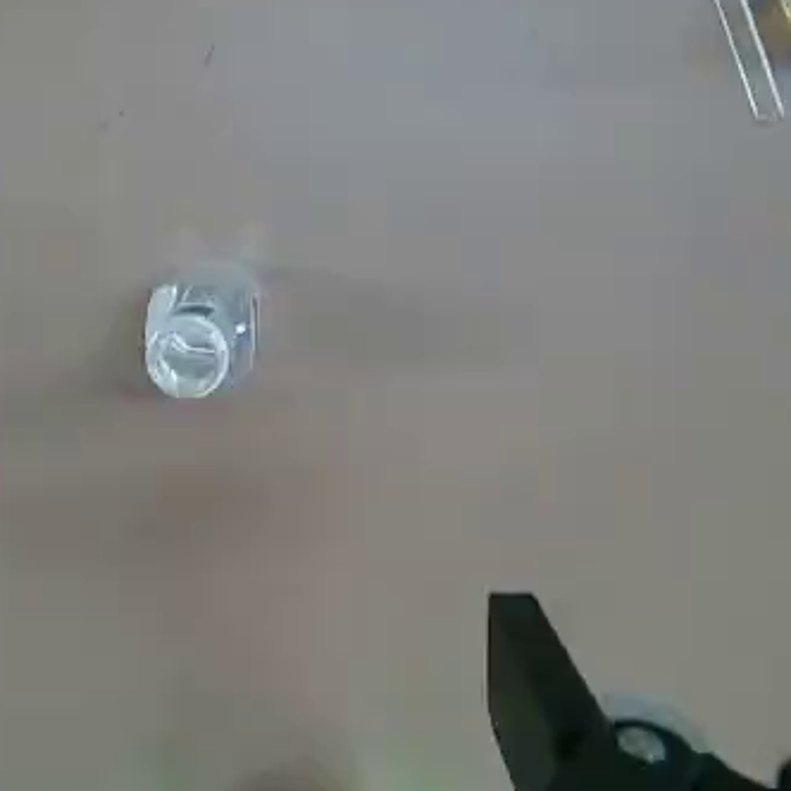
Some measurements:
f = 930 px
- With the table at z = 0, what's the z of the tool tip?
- 494mm.
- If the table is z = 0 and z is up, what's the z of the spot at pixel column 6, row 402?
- 0mm.
